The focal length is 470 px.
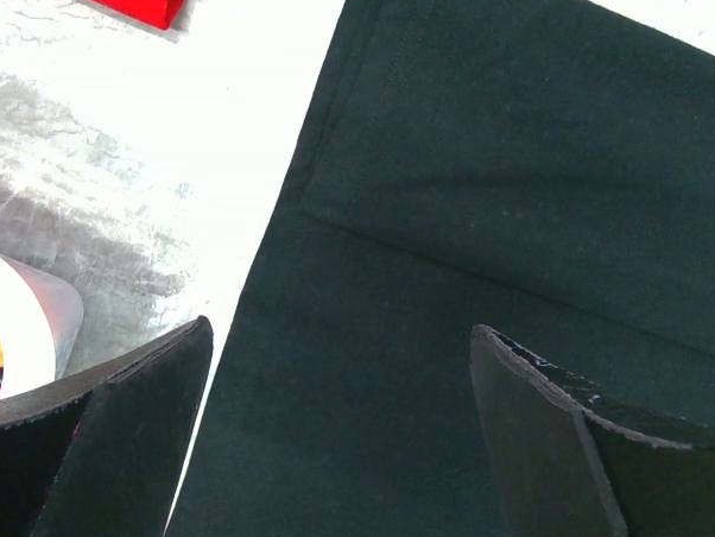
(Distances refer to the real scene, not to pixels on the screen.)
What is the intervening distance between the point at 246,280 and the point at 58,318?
3.32 inches

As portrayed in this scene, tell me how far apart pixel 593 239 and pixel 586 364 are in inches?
2.73

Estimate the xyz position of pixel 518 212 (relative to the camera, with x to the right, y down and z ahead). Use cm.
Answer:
(8.3, -2.9, 24.0)

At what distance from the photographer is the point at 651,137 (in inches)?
9.40

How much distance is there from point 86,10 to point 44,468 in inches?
8.92

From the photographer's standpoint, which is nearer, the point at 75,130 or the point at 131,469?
the point at 131,469

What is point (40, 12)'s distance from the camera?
0.712ft

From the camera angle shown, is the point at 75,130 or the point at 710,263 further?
the point at 710,263

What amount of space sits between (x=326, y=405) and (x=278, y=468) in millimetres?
45

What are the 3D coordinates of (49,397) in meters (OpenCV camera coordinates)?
(-0.056, 0.023, 0.083)

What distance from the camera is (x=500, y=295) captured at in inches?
9.71

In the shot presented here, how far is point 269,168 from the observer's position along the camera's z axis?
233 millimetres

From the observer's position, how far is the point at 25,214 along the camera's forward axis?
0.228m

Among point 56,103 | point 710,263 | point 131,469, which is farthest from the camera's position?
point 710,263

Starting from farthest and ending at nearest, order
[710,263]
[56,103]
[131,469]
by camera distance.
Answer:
[710,263] > [56,103] > [131,469]

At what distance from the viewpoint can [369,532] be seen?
262 millimetres

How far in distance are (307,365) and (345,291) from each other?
1.75 inches

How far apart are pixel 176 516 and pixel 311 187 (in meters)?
0.196

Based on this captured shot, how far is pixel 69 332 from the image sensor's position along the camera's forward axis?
20.7 cm

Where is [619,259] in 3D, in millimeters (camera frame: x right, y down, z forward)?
(140, -5, 246)

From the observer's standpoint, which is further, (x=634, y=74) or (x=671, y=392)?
(x=671, y=392)

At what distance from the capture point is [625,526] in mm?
63

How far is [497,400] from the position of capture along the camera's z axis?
117 millimetres
